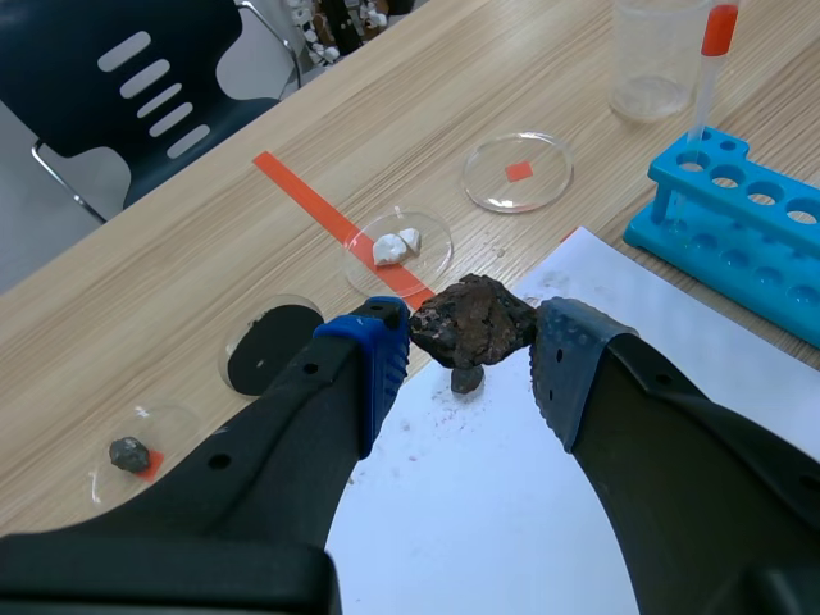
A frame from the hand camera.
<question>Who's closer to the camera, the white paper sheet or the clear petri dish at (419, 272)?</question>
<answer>white paper sheet</answer>
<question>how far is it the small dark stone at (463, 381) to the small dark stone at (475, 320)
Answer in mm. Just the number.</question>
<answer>193</answer>
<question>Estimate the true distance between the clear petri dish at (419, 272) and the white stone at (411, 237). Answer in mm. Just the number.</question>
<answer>30</answer>
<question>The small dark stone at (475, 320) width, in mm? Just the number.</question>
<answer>30</answer>
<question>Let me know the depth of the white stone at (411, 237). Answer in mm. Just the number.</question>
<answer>412</answer>
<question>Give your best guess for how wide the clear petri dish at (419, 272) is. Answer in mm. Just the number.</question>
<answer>93</answer>
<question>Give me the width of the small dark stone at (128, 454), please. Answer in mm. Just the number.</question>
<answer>27</answer>
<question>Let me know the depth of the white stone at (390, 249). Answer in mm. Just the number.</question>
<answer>409</answer>
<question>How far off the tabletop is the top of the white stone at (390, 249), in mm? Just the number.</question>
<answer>17</answer>
